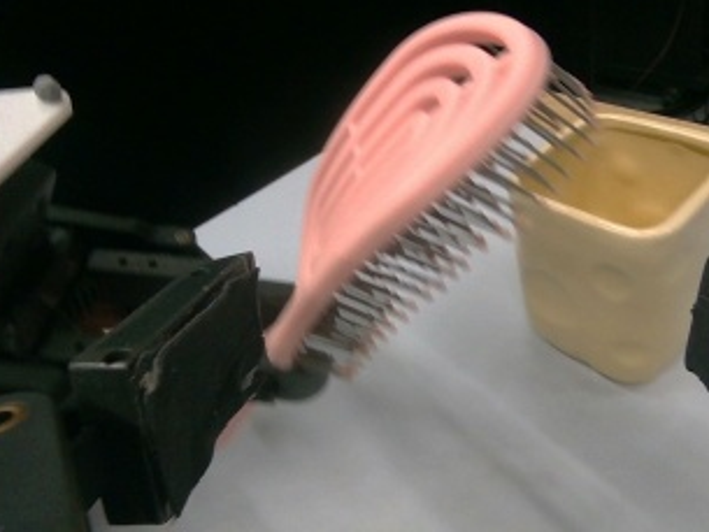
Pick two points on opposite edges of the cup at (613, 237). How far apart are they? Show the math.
Actual size: about 12.8 cm
Edges: (569, 353), (658, 121)
Size in the image = sqrt((658 - 569)^2 + (353 - 121)^2) = 248 px
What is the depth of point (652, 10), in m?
1.411
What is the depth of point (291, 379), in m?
0.171
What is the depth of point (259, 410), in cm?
31.3
